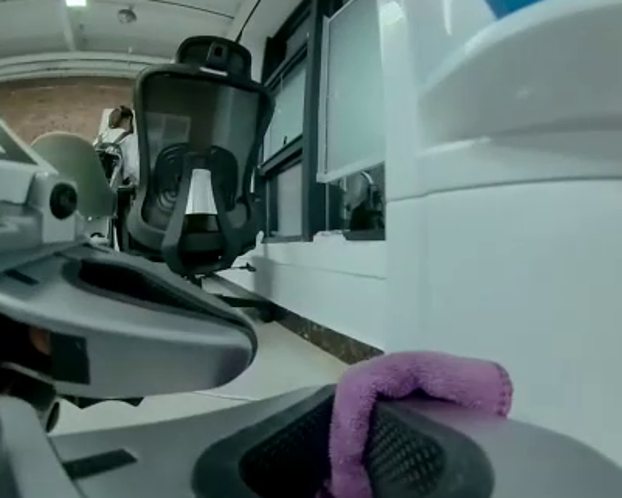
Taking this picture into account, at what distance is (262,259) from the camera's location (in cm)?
123.1

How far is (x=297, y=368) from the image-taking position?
664 millimetres

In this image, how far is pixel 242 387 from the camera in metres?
0.561

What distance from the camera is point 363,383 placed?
0.076 metres

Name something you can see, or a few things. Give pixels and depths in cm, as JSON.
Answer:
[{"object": "purple cloth", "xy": [424, 382], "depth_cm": 7.1}]

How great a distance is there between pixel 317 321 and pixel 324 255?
24.2 cm

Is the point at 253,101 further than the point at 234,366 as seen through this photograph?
Yes

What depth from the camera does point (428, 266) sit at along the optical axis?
4.30 inches

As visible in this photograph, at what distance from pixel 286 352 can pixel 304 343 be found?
3.85 inches

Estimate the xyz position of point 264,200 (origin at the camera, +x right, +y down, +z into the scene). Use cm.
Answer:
(-43.4, -44.4, 217.7)

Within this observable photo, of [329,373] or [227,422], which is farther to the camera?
[329,373]

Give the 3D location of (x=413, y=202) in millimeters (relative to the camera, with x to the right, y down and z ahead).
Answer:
(54, -26, 116)

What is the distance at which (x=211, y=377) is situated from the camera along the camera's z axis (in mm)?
77

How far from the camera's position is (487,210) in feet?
0.272

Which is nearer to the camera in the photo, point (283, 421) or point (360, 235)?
point (283, 421)

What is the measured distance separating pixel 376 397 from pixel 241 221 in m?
0.916

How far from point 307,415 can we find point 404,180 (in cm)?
12.2

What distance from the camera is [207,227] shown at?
0.798 metres
